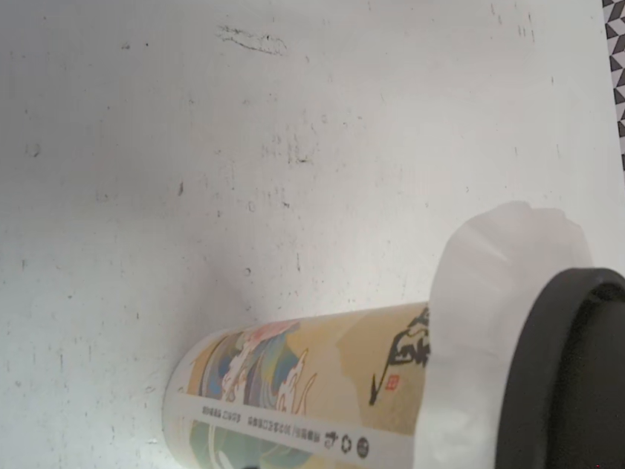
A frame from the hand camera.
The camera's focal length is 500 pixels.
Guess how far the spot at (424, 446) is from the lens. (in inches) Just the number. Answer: 3.8
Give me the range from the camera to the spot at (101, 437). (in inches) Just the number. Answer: 8.5
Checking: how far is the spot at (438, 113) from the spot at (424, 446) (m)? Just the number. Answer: 0.324
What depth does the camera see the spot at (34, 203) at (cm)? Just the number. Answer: 20.8
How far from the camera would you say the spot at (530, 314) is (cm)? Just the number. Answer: 9.7
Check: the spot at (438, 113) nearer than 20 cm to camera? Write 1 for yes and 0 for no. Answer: 0
